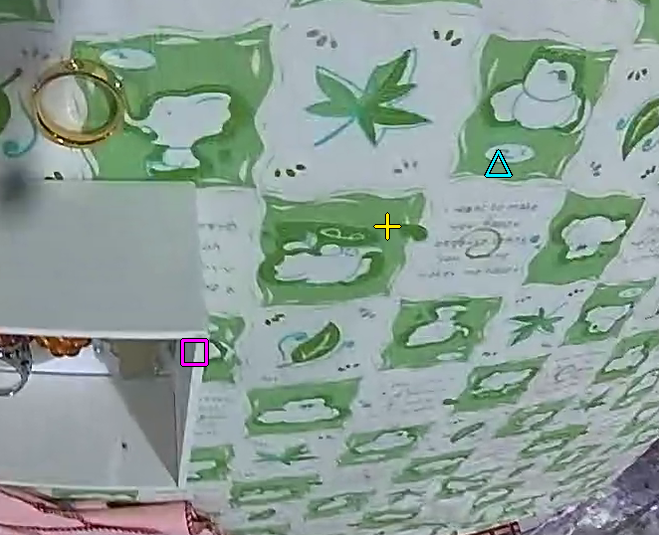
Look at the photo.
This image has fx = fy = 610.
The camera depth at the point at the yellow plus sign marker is 17.5 cm.
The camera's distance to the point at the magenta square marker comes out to 12.6 cm.
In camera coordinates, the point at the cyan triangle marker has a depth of 16.7 cm.
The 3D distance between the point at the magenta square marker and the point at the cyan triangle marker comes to 9.7 cm.
